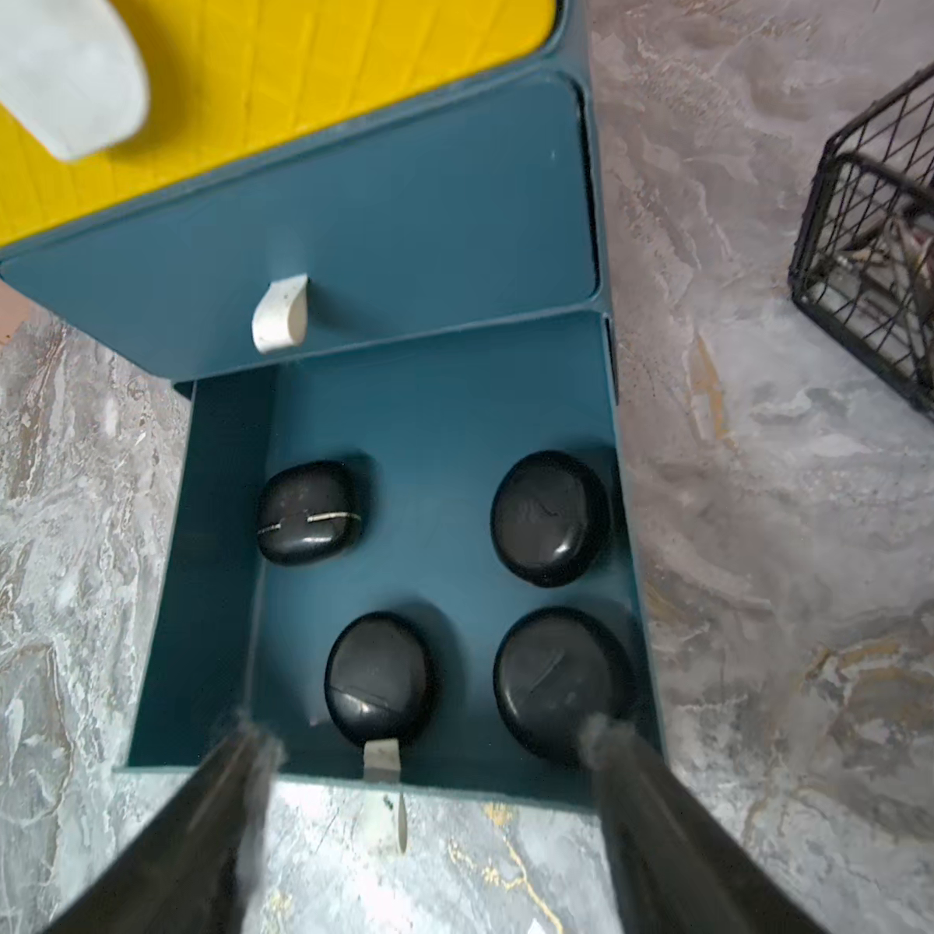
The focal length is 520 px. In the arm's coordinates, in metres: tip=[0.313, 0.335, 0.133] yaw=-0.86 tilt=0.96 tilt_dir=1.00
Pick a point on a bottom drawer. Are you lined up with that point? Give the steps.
Bottom drawer: pixel (421, 413)
Where the gripper would land if lowered straight down: (545, 744)
Offset right in the image: about -0.053 m
Offset up in the image: about 0.135 m
Image right, in the arm's axes = (cos(yaw), sin(yaw)) = (cos(-0.86), sin(-0.86)) = (0.652, -0.758)
Image up, in the arm's axes = (-sin(yaw), cos(yaw)) = (0.758, 0.652)
Move = offset right * image right + offset up * image up = -0.053 * (0.652, -0.758) + 0.135 * (0.758, 0.652) = (0.068, 0.128) m
New position = tip + move = (0.313, 0.335) + (0.068, 0.128) = (0.381, 0.463) m
Length of the move = sqrt(0.068^2 + 0.128^2) = 0.145 m
Lined up (within 0.02 m)? 0.145 >= 0.02, so no
